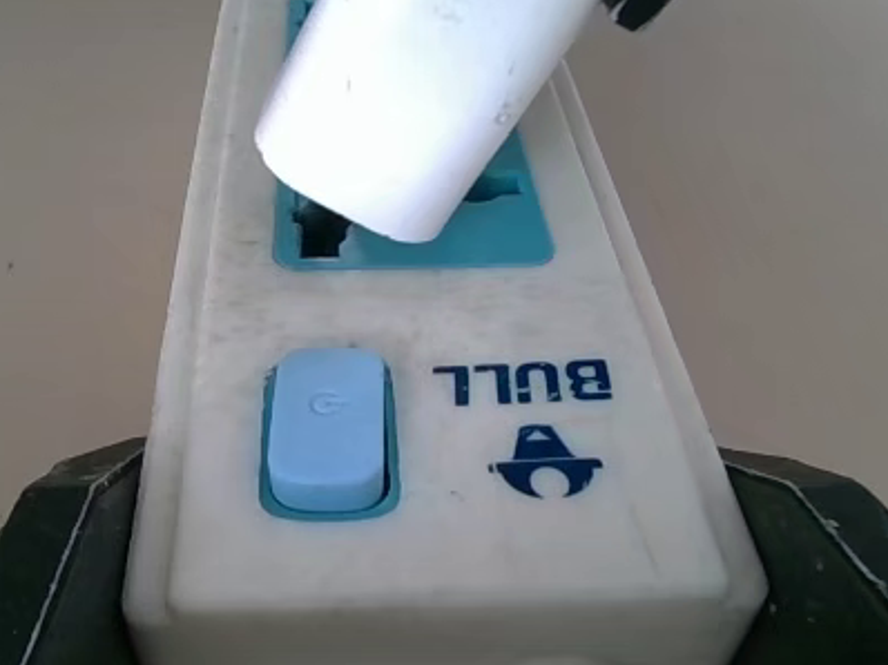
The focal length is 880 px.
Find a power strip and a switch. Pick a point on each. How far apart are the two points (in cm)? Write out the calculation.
Power strip: pixel (447, 518), depth: about 7.8 cm
Switch: pixel (329, 393), depth: about 8.3 cm
Offset across the image: about 1.5 cm
Depth offset = 8.3 - 7.8 = 0.5 cm
Total distance = sqrt(offset across the image^2 + depth offset^2) = sqrt(1.5^2 + 0.5^2) = 1.6 cm
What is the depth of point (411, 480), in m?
0.08
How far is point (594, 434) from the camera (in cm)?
8.4
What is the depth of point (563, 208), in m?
0.11
